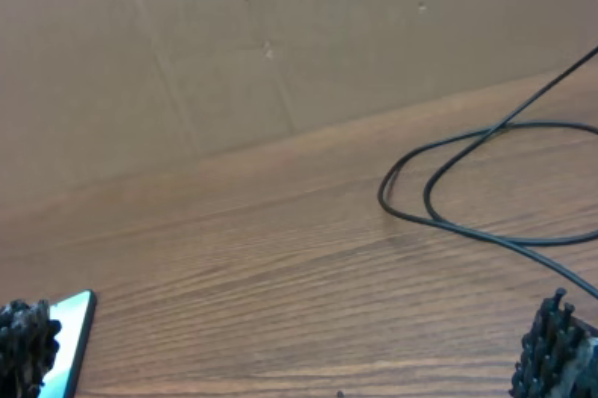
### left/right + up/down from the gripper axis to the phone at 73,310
20.4 cm to the left and 25.0 cm down

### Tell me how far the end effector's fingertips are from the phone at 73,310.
approximately 42.4 cm

